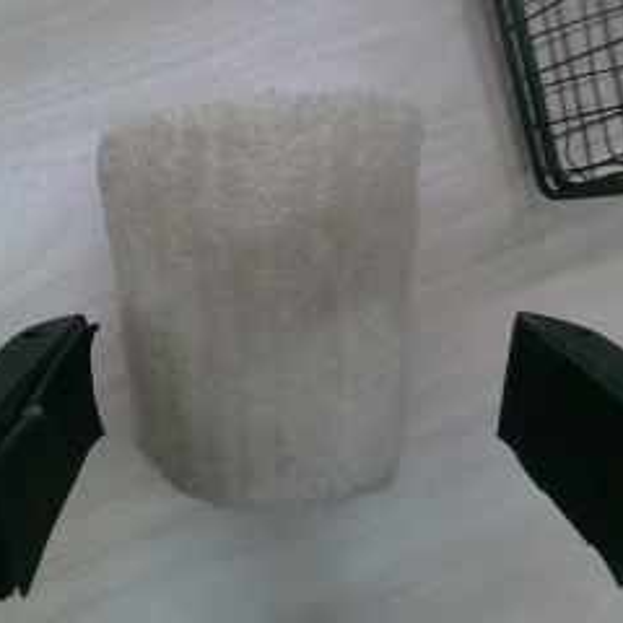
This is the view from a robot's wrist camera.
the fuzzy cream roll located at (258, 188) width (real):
2 inches.
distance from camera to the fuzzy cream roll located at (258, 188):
4 inches.
